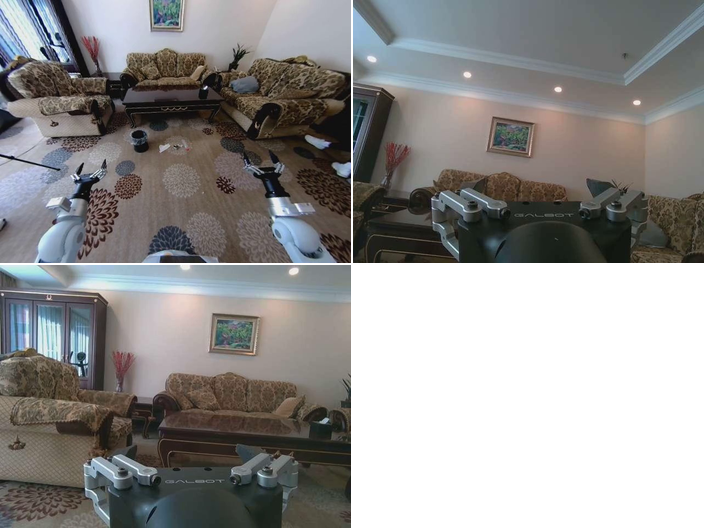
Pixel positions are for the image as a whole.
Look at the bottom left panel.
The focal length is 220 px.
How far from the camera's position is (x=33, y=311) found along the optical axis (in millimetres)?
3305

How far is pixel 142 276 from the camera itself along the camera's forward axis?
3.520 metres

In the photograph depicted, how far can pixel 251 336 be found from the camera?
358.0 cm

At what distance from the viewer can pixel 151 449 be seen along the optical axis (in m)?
2.617

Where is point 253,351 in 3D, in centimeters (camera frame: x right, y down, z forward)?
(128.0, -80.7, 360.2)

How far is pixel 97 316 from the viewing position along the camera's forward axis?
328.4 centimetres

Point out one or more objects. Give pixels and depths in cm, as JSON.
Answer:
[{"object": "armchair", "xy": [50, 424], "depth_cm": 136.9}]

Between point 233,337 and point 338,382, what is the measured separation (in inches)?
75.39

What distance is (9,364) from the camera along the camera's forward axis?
1498mm

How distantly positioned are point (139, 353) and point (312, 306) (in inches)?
116.13

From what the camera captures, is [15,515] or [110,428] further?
[110,428]

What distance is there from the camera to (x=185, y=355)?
12.022ft

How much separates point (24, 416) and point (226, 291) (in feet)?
11.101

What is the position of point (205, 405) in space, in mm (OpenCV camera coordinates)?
(400, 70, 3108)

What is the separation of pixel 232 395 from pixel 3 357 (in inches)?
110.79

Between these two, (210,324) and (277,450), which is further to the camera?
(210,324)

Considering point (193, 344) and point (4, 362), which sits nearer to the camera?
point (4, 362)

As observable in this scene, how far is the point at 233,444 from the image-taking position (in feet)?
5.528
